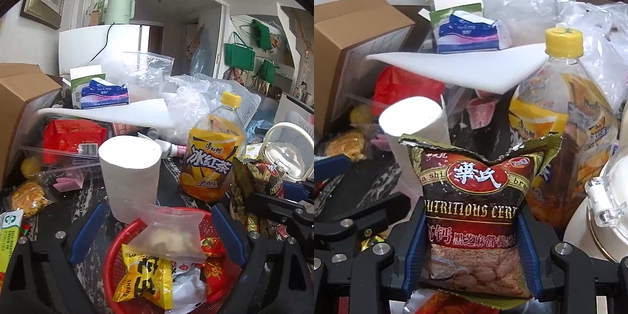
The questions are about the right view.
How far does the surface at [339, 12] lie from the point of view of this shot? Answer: 33 cm
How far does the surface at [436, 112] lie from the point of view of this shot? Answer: 23 cm
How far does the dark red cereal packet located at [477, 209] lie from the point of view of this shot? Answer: 10 cm
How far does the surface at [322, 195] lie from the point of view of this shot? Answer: 35 cm
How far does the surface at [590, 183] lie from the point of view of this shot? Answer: 11 cm
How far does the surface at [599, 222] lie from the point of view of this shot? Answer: 10 cm
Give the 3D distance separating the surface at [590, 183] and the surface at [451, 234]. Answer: 7 cm
